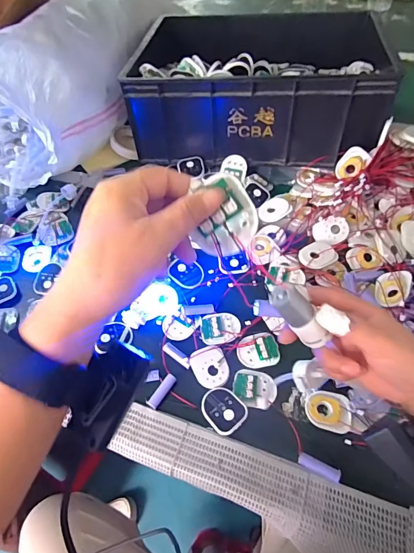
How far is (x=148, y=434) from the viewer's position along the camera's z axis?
480 millimetres

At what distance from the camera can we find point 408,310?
51.8 centimetres

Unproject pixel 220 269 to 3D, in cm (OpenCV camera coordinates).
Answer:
(2.1, -1.0, 61.0)

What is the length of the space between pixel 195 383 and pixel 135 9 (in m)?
0.81

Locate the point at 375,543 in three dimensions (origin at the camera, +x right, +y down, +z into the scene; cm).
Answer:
(18.5, 29.4, 40.8)

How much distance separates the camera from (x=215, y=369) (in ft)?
1.69

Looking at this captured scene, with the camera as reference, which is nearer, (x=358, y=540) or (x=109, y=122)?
(x=358, y=540)

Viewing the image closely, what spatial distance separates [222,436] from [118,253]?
35.0 centimetres

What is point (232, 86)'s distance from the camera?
631 mm

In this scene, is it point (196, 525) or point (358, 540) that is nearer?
point (358, 540)

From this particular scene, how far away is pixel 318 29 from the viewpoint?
0.84m

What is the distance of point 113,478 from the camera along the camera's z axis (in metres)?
1.06

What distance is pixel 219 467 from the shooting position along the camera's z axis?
0.46 meters

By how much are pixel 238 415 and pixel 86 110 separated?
24.07 inches

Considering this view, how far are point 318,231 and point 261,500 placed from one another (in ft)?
1.34

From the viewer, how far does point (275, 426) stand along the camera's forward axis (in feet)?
1.58

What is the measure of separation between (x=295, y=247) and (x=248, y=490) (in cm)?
36.5

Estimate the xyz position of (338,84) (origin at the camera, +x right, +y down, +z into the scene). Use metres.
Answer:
(0.212, -0.311, 0.614)

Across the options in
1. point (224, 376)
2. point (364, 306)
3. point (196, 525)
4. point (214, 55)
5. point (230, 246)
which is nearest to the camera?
point (230, 246)

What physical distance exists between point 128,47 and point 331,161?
19.46 inches

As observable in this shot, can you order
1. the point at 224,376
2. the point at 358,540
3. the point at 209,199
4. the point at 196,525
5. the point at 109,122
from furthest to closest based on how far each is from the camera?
1. the point at 196,525
2. the point at 109,122
3. the point at 224,376
4. the point at 358,540
5. the point at 209,199

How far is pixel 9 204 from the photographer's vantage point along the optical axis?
27.84 inches

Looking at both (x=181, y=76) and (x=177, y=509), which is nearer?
(x=181, y=76)
